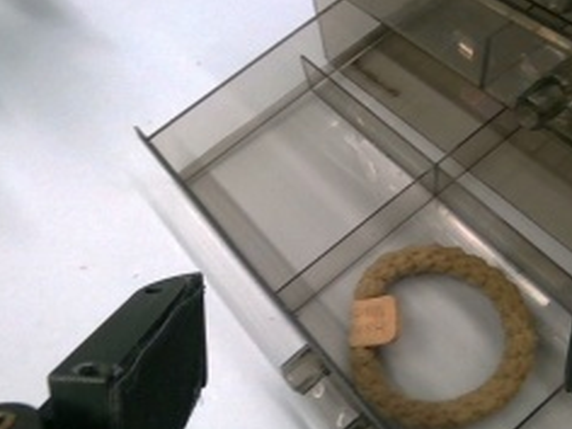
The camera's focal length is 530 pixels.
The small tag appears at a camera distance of 6 inches.
